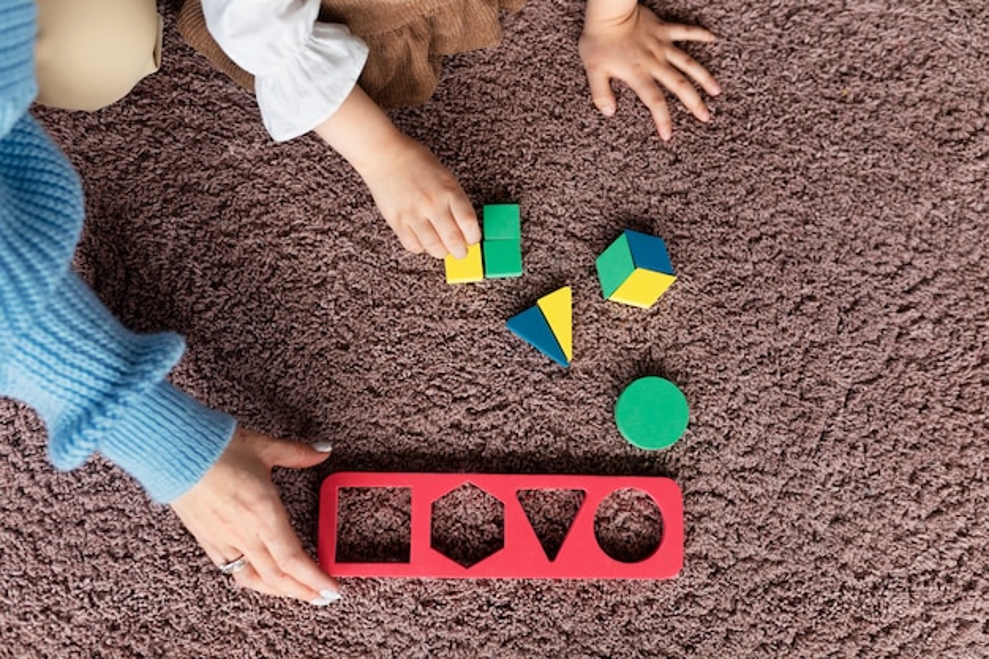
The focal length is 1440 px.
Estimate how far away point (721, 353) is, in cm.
117.2
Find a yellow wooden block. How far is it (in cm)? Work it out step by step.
Location: (560, 316)
Edge pixels: (555, 291), (569, 359)
Span in pixels = √((569 - 555)² + (359 - 291)²) = 69 px
Actual span ≈ 5.6 cm
Distance from the camera = focal length × actual span / span in pixels = 1440 × 5.6 / 69 = 116.9 cm
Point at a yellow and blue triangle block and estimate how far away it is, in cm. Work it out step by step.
Location: (549, 326)
Edge pixels: (545, 296), (552, 359)
Span in pixels = √((552 - 545)² + (359 - 296)²) = 63 px
Actual span ≈ 5.1 cm
Distance from the camera = focal length × actual span / span in pixels = 1440 × 5.1 / 63 = 116.6 cm
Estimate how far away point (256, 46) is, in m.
1.004
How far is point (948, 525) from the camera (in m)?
1.157
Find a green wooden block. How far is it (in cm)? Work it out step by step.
Location: (615, 266)
Edge pixels: (605, 297), (624, 234)
Span in pixels = √((624 - 605)² + (297 - 234)²) = 66 px
Actual span ≈ 5.3 cm
Distance from the camera = focal length × actual span / span in pixels = 1440 × 5.3 / 66 = 115.6 cm
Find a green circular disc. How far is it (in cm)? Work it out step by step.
Location: (651, 413)
Edge pixels: (615, 410), (689, 417)
Span in pixels = √((689 - 615)² + (417 - 410)²) = 74 px
Actual span ≈ 5.9 cm
Distance from the camera = focal length × actual span / span in pixels = 1440 × 5.9 / 74 = 114.8 cm
